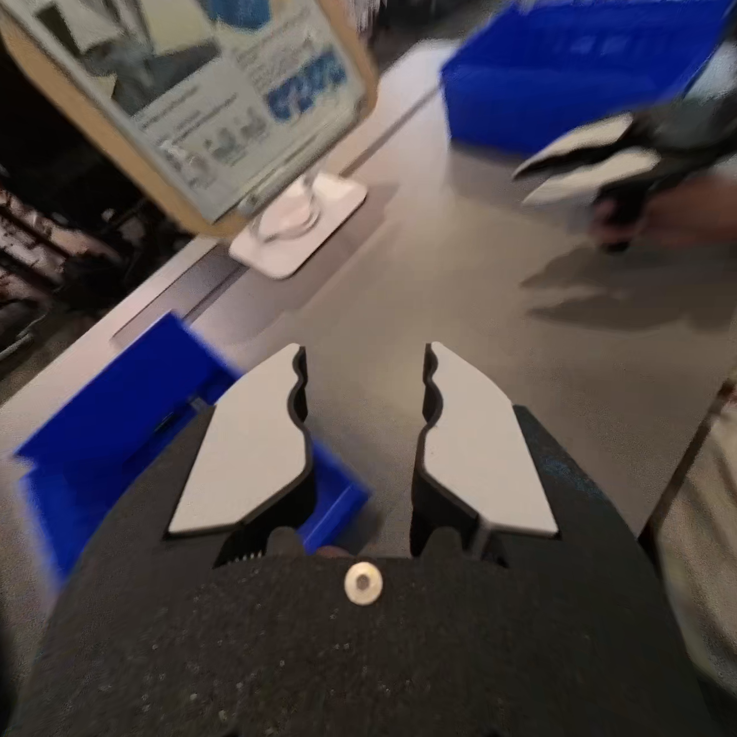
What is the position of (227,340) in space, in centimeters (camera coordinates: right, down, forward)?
(-20.7, -4.1, 45.3)

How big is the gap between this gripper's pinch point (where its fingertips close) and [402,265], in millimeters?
324

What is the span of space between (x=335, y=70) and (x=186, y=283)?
386 mm

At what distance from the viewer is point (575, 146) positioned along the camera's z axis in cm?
27.3

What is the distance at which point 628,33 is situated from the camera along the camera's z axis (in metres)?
0.44

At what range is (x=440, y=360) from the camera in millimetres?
112

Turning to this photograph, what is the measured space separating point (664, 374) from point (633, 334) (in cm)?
4.8

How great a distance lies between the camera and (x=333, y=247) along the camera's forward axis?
0.49 meters

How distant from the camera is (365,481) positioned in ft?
1.04

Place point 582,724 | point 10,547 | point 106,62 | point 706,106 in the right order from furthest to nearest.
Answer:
point 10,547
point 106,62
point 706,106
point 582,724

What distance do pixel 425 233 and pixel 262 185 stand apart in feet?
0.74

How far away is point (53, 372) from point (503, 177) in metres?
0.79

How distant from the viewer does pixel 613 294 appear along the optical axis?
13.29 inches

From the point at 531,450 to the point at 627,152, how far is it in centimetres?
31.4

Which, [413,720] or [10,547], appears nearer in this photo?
[413,720]

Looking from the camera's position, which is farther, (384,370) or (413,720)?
(384,370)

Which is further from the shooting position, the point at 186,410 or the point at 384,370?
the point at 186,410

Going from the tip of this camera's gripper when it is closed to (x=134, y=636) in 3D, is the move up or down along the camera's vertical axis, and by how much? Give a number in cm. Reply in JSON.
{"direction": "down", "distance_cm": 4.7}

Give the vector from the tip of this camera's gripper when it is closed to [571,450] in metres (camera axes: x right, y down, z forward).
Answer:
(0.186, 0.084, 0.138)

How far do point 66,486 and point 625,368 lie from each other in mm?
570

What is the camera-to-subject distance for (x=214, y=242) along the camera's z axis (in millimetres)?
573

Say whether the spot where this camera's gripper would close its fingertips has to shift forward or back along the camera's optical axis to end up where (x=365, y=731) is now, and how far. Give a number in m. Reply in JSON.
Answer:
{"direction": "back", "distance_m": 0.107}

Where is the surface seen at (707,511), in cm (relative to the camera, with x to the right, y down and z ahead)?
(33.0, 13.9, 30.1)

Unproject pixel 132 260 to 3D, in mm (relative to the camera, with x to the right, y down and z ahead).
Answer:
(-1326, -609, 1736)

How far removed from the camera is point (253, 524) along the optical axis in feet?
0.20

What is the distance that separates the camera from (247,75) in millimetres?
341

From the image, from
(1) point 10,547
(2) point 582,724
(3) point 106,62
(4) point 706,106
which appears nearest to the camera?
(2) point 582,724
